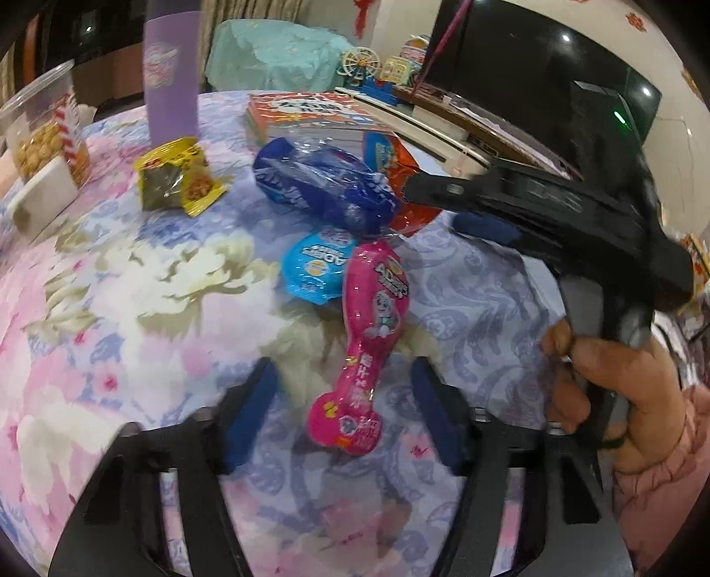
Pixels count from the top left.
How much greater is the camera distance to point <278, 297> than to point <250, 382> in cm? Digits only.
4.9

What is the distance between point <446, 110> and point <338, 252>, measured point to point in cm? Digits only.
134.3

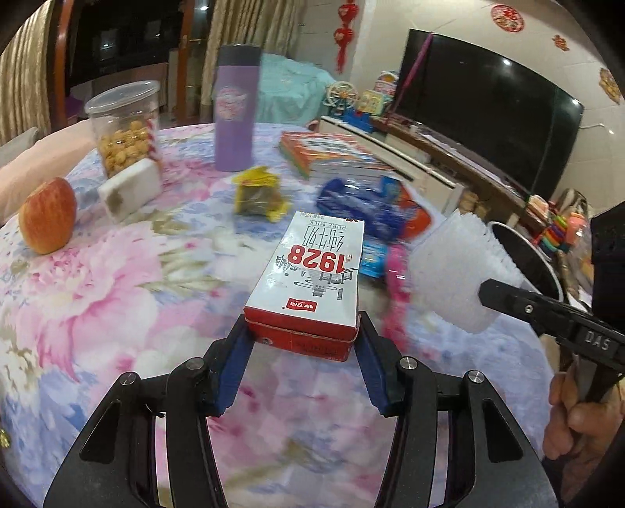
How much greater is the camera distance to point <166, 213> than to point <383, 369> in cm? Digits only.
17.6

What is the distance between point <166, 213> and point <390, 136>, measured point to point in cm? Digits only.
148.9

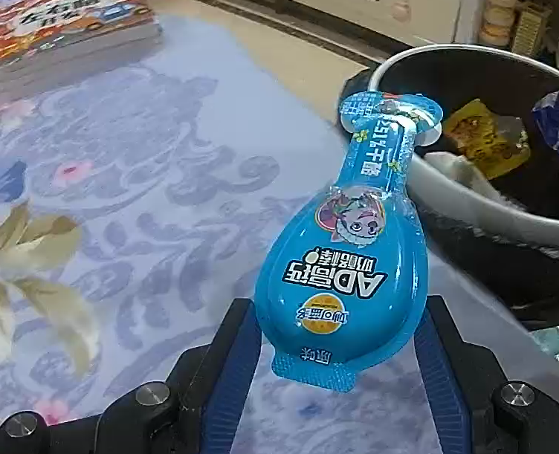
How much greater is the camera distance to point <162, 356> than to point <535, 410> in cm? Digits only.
12.0

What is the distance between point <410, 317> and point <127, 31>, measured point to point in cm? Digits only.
34.4

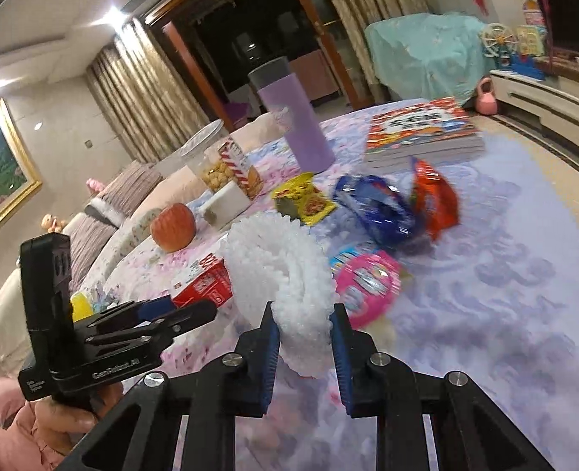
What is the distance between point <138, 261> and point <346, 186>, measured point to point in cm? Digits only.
50.7

